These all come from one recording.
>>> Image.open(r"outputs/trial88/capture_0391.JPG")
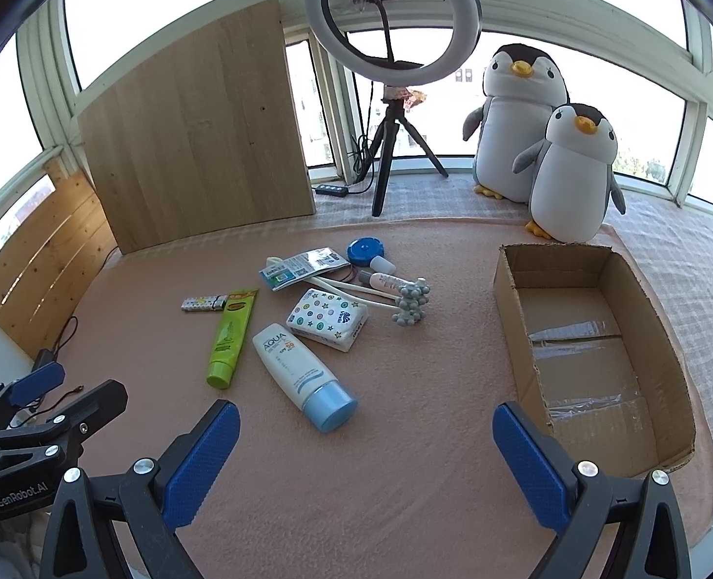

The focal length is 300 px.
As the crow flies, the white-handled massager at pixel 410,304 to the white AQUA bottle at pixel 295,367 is 13.0 cm.
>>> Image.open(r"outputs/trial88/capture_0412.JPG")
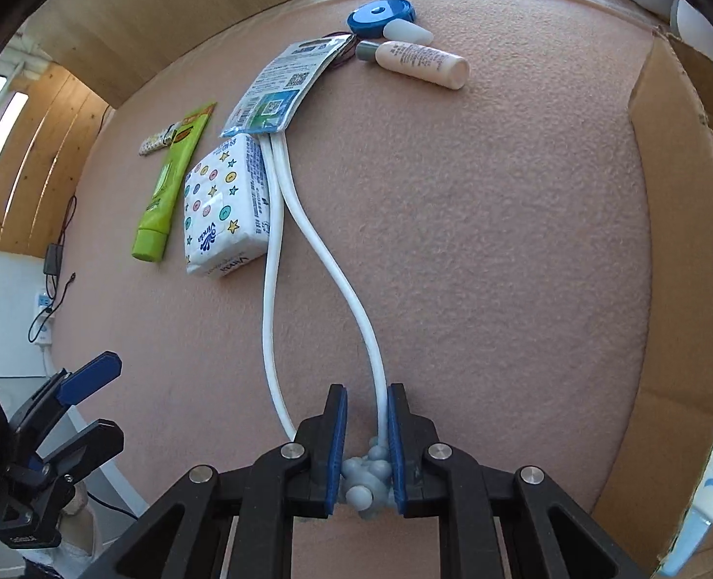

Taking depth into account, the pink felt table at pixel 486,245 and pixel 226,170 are 13.8 cm apart.
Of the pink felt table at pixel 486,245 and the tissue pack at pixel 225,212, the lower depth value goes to the pink felt table.
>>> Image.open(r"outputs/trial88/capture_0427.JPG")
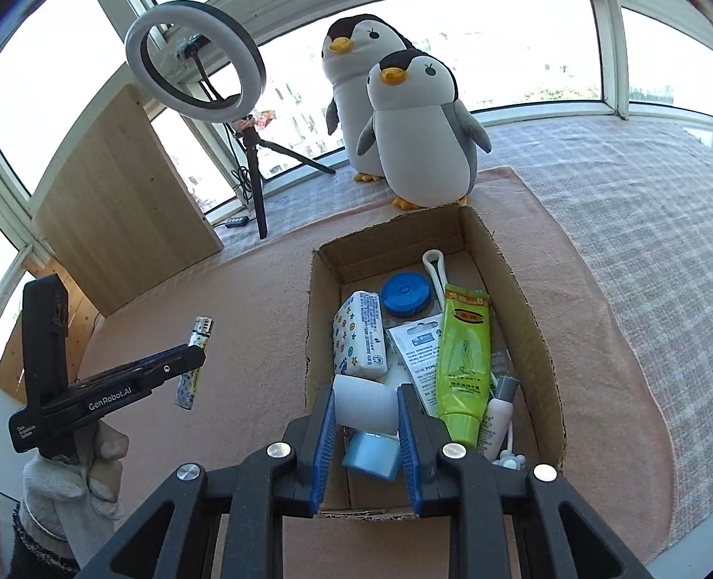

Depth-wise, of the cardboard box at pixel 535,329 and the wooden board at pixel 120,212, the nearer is the cardboard box.
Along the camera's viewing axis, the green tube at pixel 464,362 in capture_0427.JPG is 21.3 cm out.
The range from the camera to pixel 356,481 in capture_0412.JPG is 8.9 cm.
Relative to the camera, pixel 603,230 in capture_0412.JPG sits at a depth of 9.7 cm.
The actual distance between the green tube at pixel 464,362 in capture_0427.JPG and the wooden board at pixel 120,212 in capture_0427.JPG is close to 70.0 cm.
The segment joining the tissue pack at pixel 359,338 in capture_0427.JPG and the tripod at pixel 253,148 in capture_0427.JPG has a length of 40.7 cm.
